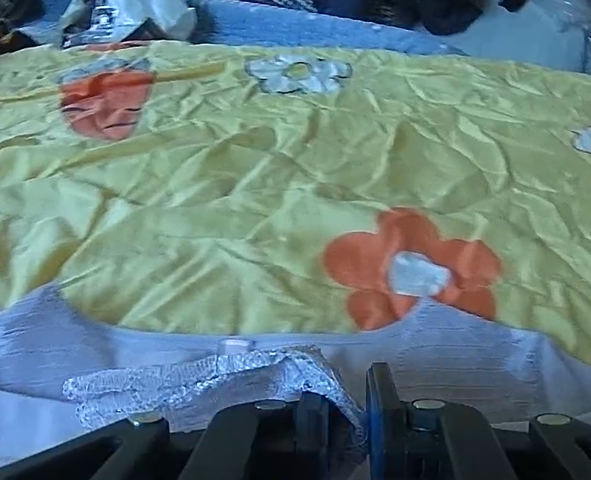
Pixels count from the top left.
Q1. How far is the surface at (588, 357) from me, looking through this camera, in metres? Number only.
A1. 0.251

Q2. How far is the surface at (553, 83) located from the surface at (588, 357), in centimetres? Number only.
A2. 42.1

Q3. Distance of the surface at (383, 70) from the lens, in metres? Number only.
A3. 0.559

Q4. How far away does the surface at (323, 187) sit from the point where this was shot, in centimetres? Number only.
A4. 35.5

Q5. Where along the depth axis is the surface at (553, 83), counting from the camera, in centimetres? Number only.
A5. 57.2

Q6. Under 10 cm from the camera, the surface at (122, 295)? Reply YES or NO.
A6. NO

